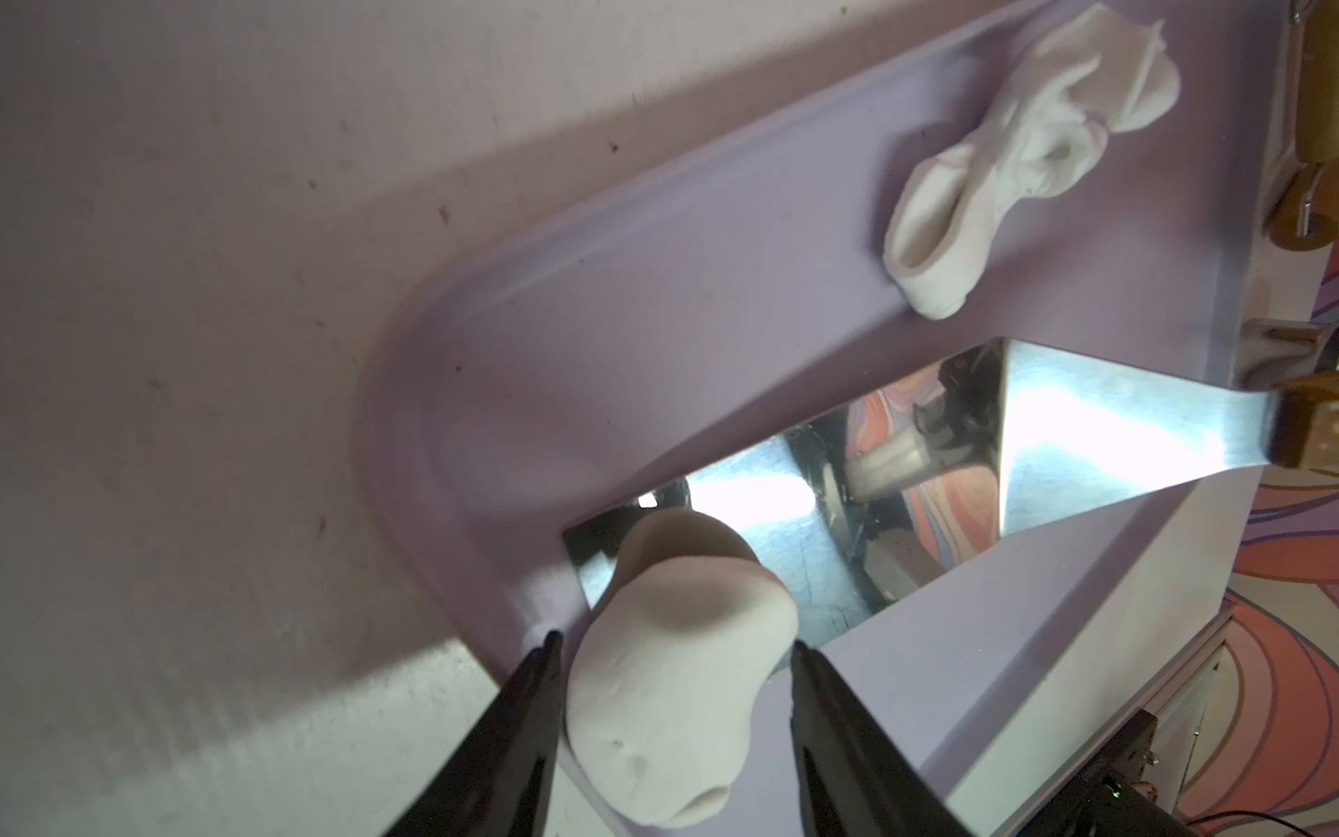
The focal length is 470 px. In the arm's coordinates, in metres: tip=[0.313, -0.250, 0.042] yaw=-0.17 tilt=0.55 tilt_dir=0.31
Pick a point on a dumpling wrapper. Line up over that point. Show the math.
Dumpling wrapper: at (674, 695)
Spot straight below the gripper: (671, 677)
Gap right in the image ≈ -0.002 m
Gap up in the image ≈ 0.002 m
Image right, in the arm's axes = (cos(yaw), sin(yaw)) = (cos(-0.17), sin(-0.17)) = (0.986, -0.169)
Image up, in the arm's axes = (-sin(yaw), cos(yaw)) = (0.169, 0.986)
Move = gap right · image right + gap up · image up = -0.002 · (0.986, -0.169) + 0.002 · (0.169, 0.986) = (-0.002, 0.002) m
Target = tip + move = (0.313, -0.250) + (-0.002, 0.002) = (0.311, -0.248) m
Length of the move = √((-0.002)² + 0.002²) = 0.003 m
Already lined up (within 0.02 m)? 0.003 < 0.02, so yes
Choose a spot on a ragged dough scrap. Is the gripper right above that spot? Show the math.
Ragged dough scrap: at (1035, 166)
Spot straight below the gripper: (671, 677)
Gap right in the image ≈ 0.113 m
Gap up in the image ≈ 0.103 m
Image right, in the arm's axes = (cos(yaw), sin(yaw)) = (cos(-0.17), sin(-0.17)) = (0.986, -0.169)
Image up, in the arm's axes = (-sin(yaw), cos(yaw)) = (0.169, 0.986)
Move = gap right · image right + gap up · image up = 0.113 · (0.986, -0.169) + 0.103 · (0.169, 0.986) = (0.129, 0.082) m
Target = tip + move = (0.313, -0.250) + (0.129, 0.082) = (0.442, -0.168) m
Length of the move = √(0.129² + 0.082²) = 0.153 m
Lined up (within 0.02 m)? 0.153 ≥ 0.02, so no
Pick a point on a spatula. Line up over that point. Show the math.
Spatula: at (941, 471)
Spot straight below the gripper: (671, 677)
Gap right in the image ≈ 0.091 m
Gap up in the image ≈ 0.024 m
Image right, in the arm's axes = (cos(yaw), sin(yaw)) = (cos(-0.17), sin(-0.17)) = (0.986, -0.169)
Image up, in the arm's axes = (-sin(yaw), cos(yaw)) = (0.169, 0.986)
Move = gap right · image right + gap up · image up = 0.091 · (0.986, -0.169) + 0.024 · (0.169, 0.986) = (0.094, 0.008) m
Target = tip + move = (0.313, -0.250) + (0.094, 0.008) = (0.407, -0.242) m
Length of the move = √(0.094² + 0.008²) = 0.094 m
Already lined up (within 0.02 m)? 0.094 ≥ 0.02, so no
